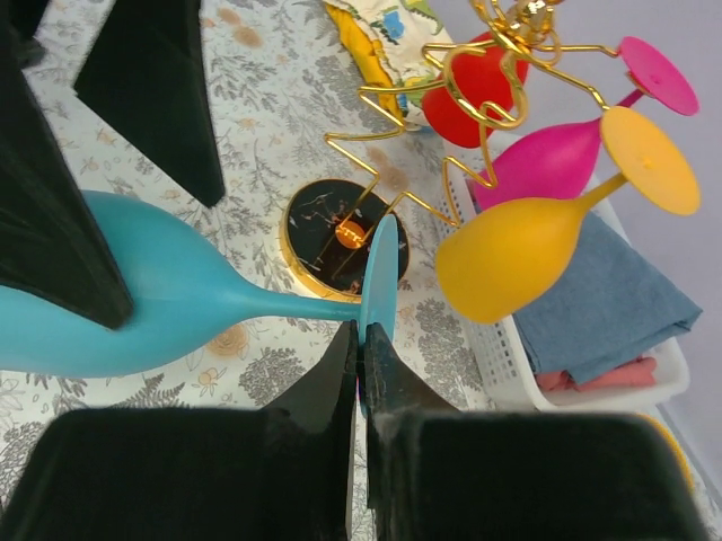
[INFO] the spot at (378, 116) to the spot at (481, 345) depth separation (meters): 0.14
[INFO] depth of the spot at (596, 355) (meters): 0.47
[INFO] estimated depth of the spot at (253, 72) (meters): 0.57
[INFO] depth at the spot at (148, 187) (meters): 0.44
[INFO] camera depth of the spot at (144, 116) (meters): 0.19
